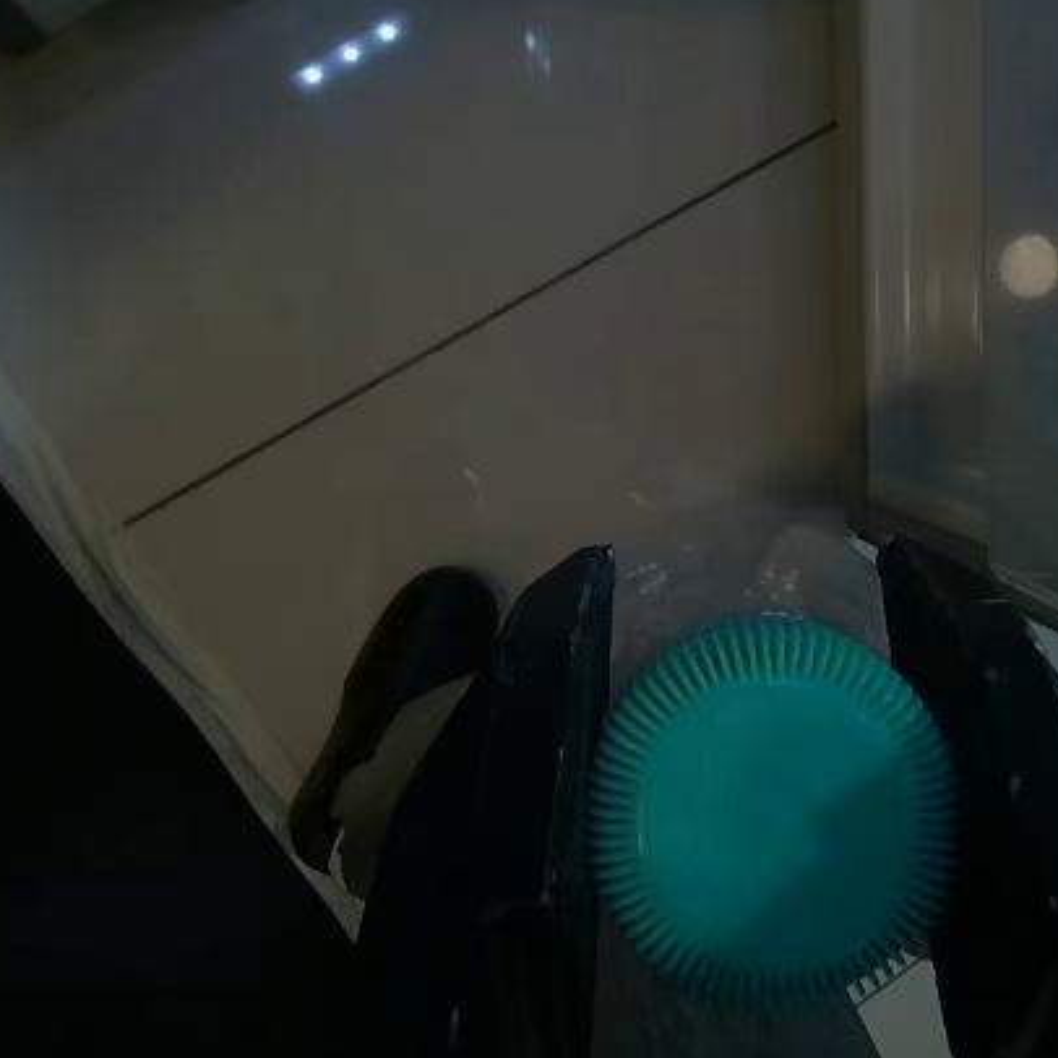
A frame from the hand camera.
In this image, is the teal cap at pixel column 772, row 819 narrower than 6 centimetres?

Yes

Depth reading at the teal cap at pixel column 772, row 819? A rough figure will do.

8 centimetres

